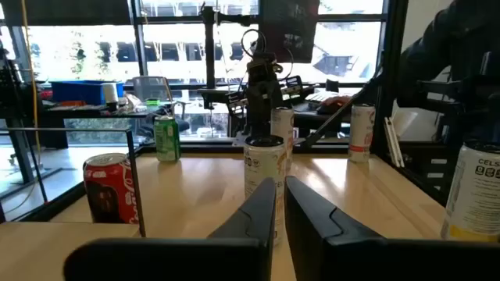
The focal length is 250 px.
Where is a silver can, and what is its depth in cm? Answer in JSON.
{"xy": [363, 110], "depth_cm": 64.8}
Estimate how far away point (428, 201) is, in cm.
49.0
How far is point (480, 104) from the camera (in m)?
0.680
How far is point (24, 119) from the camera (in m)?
2.090
